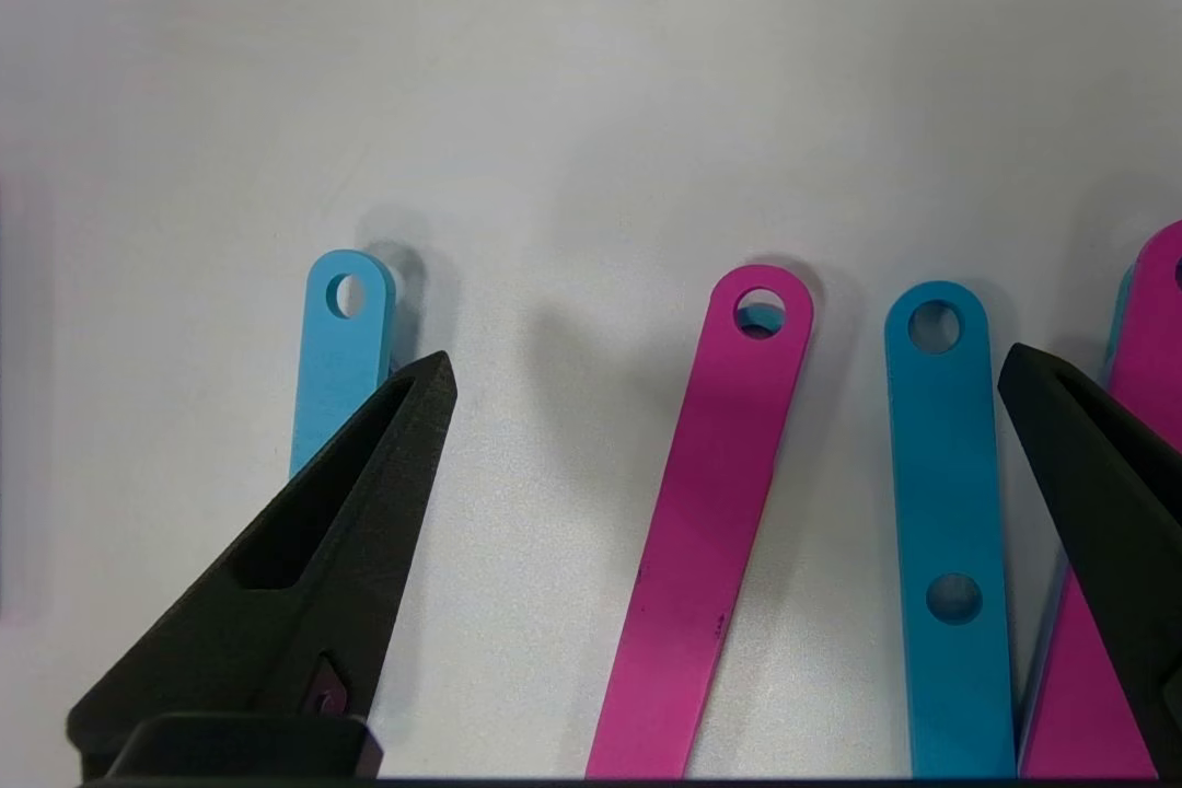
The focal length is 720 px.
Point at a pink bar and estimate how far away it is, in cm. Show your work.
Location: (718, 472)
Endpoints: (653, 514), (752, 541)
Apparent span = √((752 - 653)² + (541 - 514)²) = 103 px
True span ≈ 2.0 cm
Depth = focal length × true span / apparent span = 720 × 2.0 / 103 = 14.0 cm
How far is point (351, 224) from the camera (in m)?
0.163
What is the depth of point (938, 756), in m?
0.132
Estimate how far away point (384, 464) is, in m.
0.096
